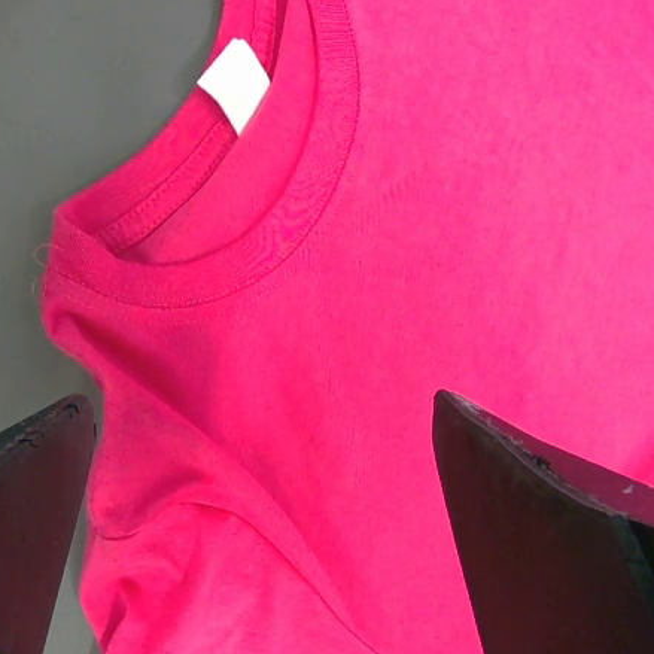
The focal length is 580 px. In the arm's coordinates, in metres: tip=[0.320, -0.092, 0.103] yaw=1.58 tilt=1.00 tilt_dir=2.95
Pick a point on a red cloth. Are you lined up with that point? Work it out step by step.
Red cloth: at (465, 198)
Spot straight below the gripper: (200, 403)
Offset right in the picture ≈ 0.123 m
Offset up in the picture ≈ 0.093 m
Picture right, in the arm's axes = (cos(yaw), sin(yaw)) = (cos(1.58), sin(1.58)) = (-0.009, 1.000)
Picture up, in the arm's axes = (-sin(yaw), cos(yaw)) = (-1.000, -0.009)
Move = offset right × picture right + offset up × picture up = 0.123 × (-0.009, 1.000) + 0.093 × (-1.000, -0.009) = (-0.094, 0.122) m
Goal = tip + move = (0.320, -0.092) + (-0.094, 0.122) = (0.226, 0.030) m
Length of the move = √((-0.094)² + 0.122²) = 0.154 m
Lined up (within 0.02 m)? 0.154 ≥ 0.02, so no
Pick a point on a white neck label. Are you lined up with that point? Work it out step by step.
White neck label: at (234, 79)
Spot straight below the gripper: (200, 403)
Offset right in the picture ≈ 0.011 m
Offset up in the picture ≈ 0.130 m
Picture right, in the arm's axes = (cos(yaw), sin(yaw)) = (cos(1.58), sin(1.58)) = (-0.009, 1.000)
Picture up, in the arm's axes = (-sin(yaw), cos(yaw)) = (-1.000, -0.009)
Move = offset right × picture right + offset up × picture up = 0.011 × (-0.009, 1.000) + 0.130 × (-1.000, -0.009) = (-0.130, 0.010) m
Goal = tip + move = (0.320, -0.092) + (-0.130, 0.010) = (0.190, -0.082) m
Length of the move = √((-0.130)² + 0.010²) = 0.130 m
Lined up (within 0.02 m)? 0.130 ≥ 0.02, so no
